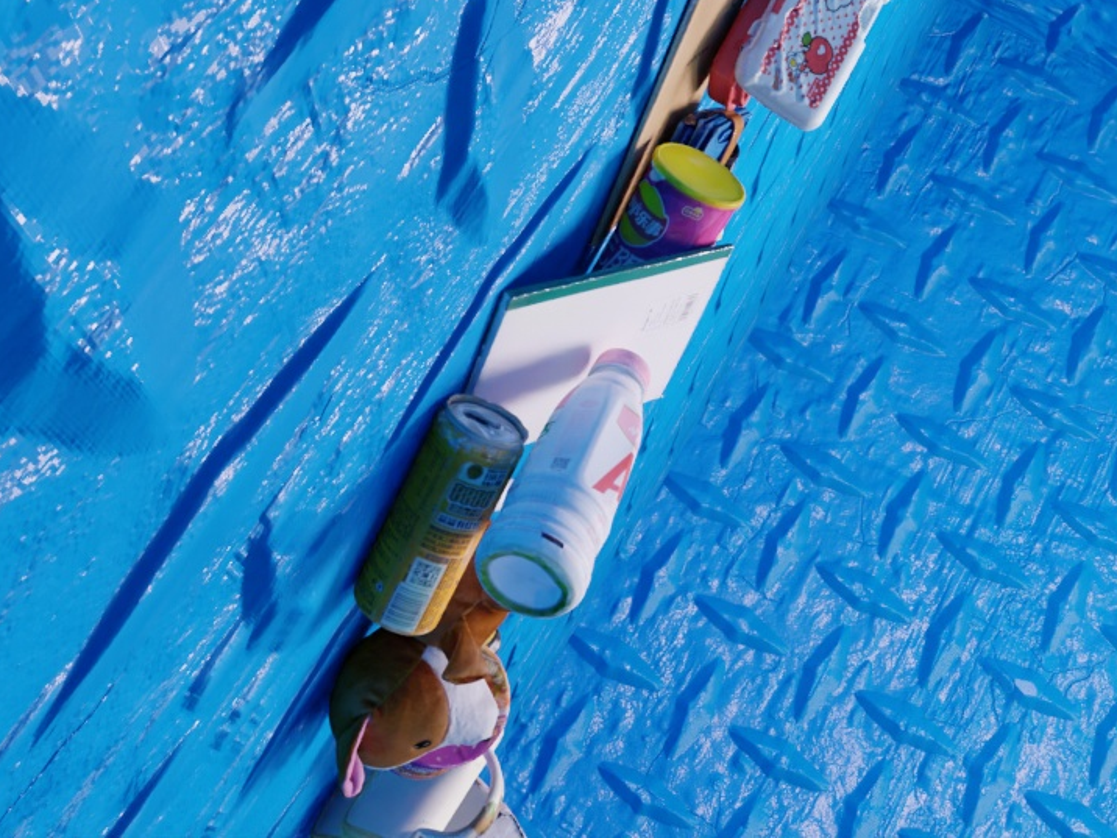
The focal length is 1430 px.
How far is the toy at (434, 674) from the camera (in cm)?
100.1
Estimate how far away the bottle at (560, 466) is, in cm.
88.9
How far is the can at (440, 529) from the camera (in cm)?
88.1
